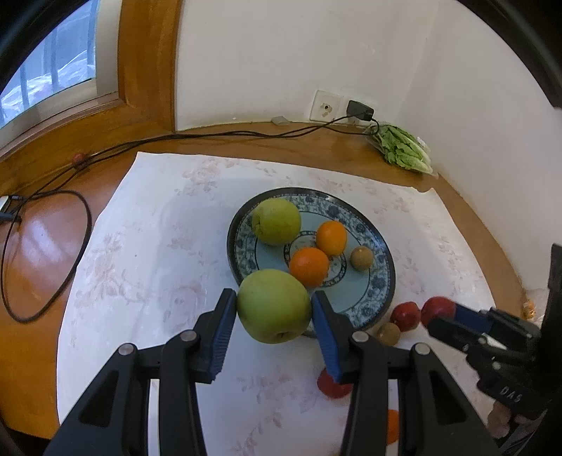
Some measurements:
* **depth at the surface at (255, 188):** 11 in
* **depth of the surface at (413, 236):** 11 in
* **camera-to-surface at (327, 179) distance:** 13 in
